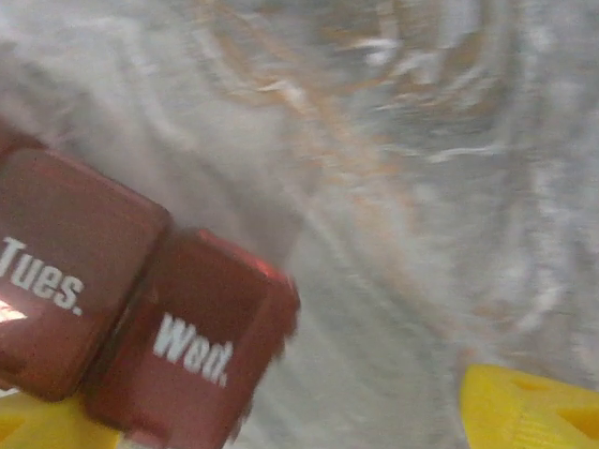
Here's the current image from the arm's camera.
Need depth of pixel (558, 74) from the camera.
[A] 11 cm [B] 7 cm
A
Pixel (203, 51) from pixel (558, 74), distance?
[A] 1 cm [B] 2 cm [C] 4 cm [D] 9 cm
D
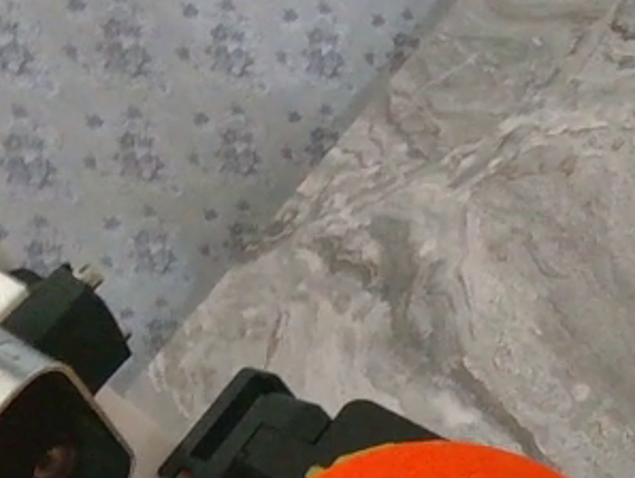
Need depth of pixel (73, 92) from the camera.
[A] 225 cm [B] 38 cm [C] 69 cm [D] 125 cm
C
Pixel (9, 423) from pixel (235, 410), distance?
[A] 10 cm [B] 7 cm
B
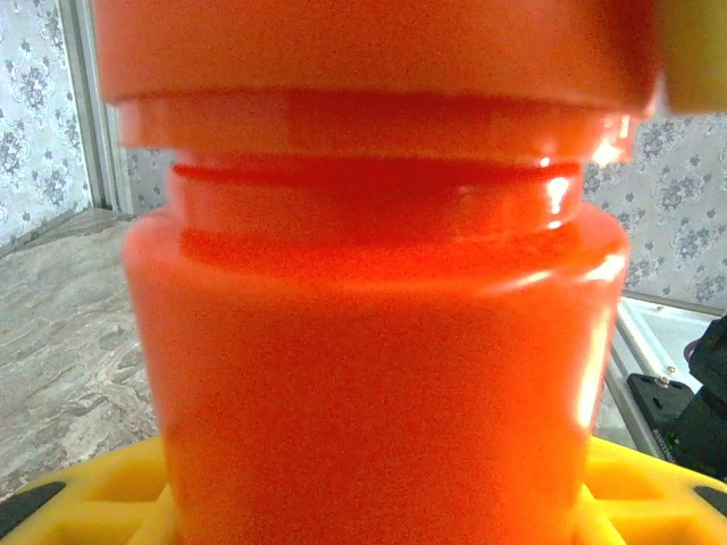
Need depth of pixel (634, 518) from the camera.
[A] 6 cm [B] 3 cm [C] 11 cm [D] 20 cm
A
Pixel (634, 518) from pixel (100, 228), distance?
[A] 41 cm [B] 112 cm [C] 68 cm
C
